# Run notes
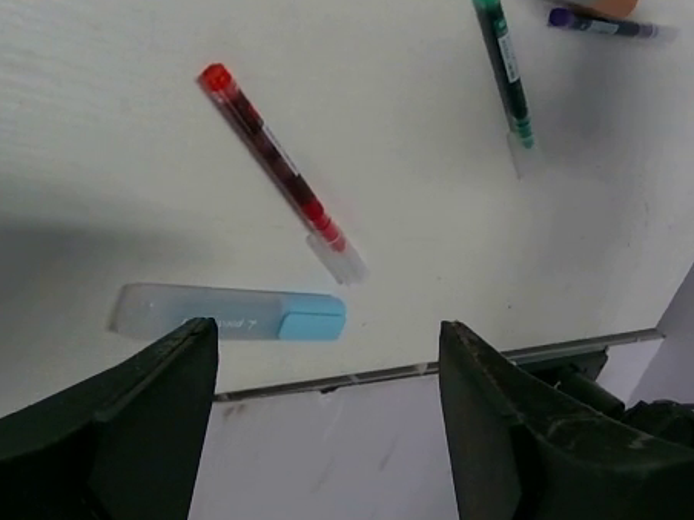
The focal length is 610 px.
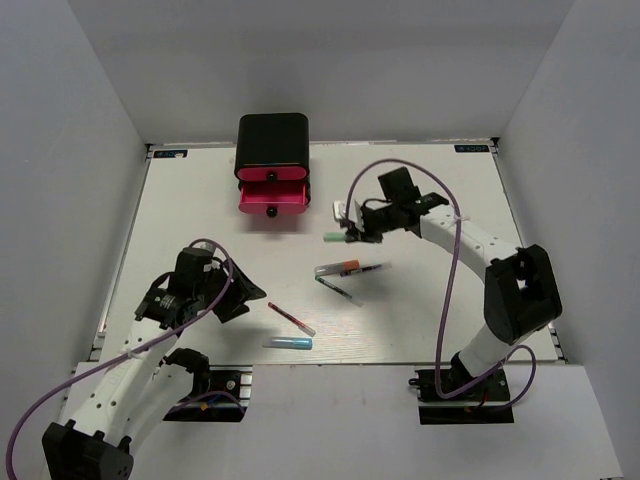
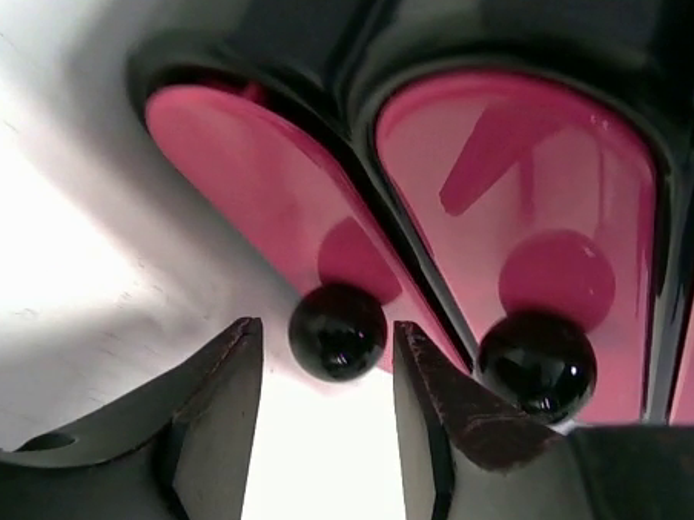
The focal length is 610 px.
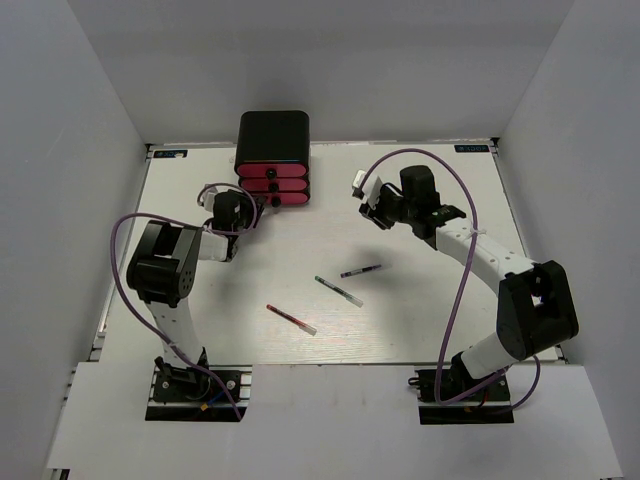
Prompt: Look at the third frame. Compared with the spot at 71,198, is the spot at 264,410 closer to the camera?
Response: no

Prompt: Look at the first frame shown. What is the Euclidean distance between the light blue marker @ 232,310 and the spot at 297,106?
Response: approximately 0.092 m

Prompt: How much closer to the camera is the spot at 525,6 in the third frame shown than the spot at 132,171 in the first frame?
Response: 0.124 m

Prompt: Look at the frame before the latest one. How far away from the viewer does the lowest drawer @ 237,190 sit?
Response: approximately 0.152 m

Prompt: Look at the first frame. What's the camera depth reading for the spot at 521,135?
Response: approximately 0.352 m

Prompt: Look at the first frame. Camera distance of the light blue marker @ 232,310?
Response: approximately 0.266 m

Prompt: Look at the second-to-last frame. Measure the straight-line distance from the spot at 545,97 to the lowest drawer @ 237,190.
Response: approximately 0.083 m

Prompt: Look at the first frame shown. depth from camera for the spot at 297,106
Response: approximately 0.247 m

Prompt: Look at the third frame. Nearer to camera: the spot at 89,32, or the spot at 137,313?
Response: the spot at 89,32

